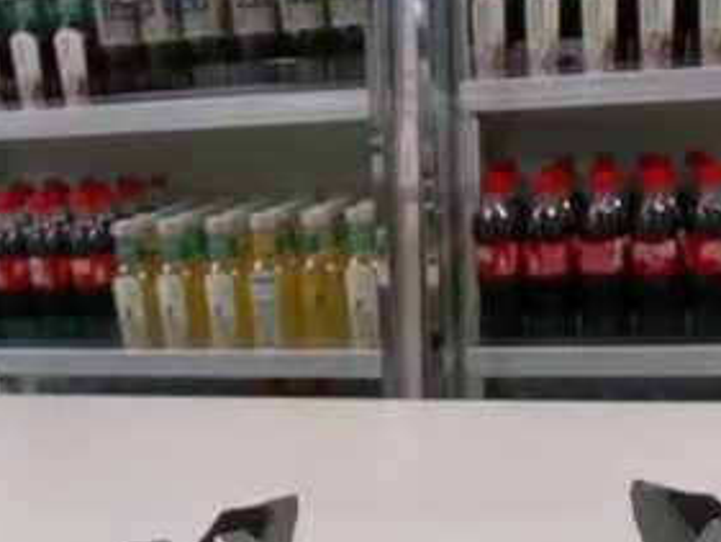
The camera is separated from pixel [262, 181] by 153.7 centimetres.
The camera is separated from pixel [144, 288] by 128.0 centimetres.
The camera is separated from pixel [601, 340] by 109.4 centimetres.
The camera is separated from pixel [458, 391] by 112.8 centimetres.
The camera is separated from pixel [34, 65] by 131.8 centimetres.
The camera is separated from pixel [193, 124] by 122.4 centimetres.
